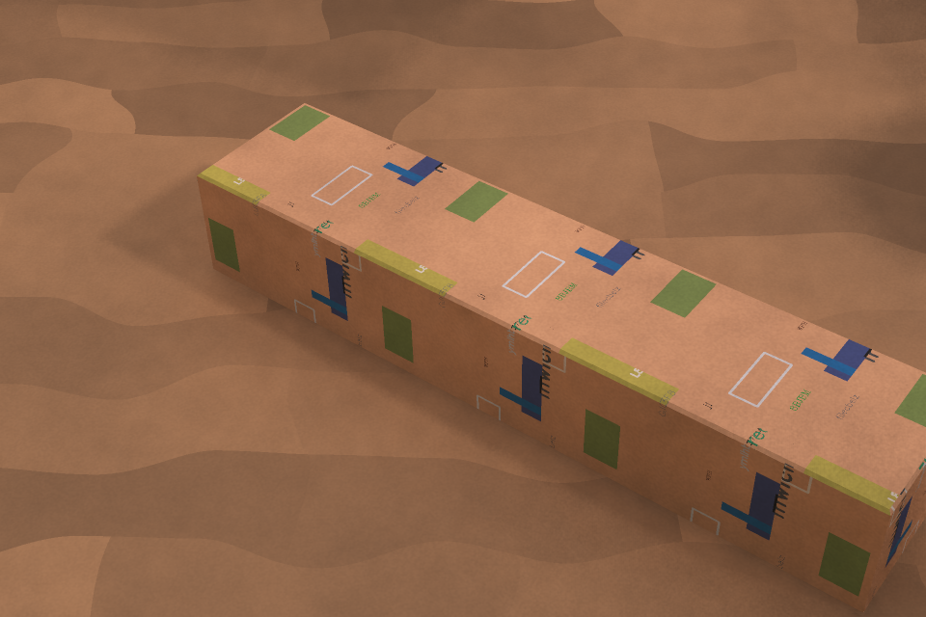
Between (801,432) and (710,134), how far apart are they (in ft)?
0.549

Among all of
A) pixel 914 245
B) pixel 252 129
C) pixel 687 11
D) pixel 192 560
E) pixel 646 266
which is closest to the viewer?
pixel 192 560

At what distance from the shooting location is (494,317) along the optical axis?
1.097ft

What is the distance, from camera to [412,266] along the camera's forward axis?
0.349 meters

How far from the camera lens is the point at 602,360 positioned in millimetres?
323

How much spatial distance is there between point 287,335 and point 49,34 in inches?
7.52

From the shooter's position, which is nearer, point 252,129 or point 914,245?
point 914,245

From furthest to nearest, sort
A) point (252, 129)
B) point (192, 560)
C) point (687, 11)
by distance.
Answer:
point (687, 11) → point (252, 129) → point (192, 560)

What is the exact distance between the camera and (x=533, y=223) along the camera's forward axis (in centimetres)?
36.1

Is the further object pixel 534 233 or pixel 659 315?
pixel 534 233

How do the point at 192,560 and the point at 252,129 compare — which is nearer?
the point at 192,560

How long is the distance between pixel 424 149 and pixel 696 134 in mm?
88

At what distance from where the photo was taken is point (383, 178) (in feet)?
1.236

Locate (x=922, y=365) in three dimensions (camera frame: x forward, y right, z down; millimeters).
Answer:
(369, 121, 15)

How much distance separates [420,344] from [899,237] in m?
0.150

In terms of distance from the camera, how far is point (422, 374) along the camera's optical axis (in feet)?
1.201

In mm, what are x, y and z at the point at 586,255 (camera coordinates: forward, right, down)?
(351, 31, -13)

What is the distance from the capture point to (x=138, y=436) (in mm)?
355

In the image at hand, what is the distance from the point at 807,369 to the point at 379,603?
0.364 ft

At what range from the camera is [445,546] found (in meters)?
0.327

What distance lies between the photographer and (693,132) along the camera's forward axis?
0.451m

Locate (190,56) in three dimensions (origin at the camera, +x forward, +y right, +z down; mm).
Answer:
(491, -96, -89)

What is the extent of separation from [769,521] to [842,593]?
0.074ft
